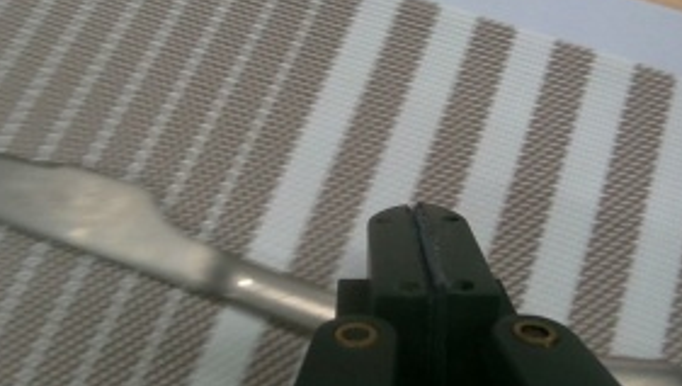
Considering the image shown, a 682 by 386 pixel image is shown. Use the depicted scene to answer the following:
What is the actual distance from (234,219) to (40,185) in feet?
0.174

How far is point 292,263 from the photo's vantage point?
5.14 inches

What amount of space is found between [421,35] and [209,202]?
7.5 centimetres

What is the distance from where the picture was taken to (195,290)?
130 millimetres

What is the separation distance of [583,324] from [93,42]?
0.153 meters

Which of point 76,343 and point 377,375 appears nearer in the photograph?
point 377,375

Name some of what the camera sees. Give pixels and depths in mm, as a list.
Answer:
- knife (78, 212): 138 mm

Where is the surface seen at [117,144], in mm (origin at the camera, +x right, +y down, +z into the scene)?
(-60, -13, 145)

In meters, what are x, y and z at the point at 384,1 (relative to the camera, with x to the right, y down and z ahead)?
(0.013, -0.055, 0.155)

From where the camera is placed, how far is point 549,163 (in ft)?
0.444

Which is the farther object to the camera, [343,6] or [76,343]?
[343,6]

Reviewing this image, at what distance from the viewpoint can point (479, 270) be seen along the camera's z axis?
8.1 centimetres

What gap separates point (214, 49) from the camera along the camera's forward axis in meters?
0.153

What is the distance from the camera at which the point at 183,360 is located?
0.124m

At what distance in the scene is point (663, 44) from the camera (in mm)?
145

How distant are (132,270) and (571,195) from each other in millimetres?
112

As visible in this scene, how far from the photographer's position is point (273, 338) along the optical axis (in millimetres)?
125

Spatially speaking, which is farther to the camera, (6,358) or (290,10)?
(290,10)
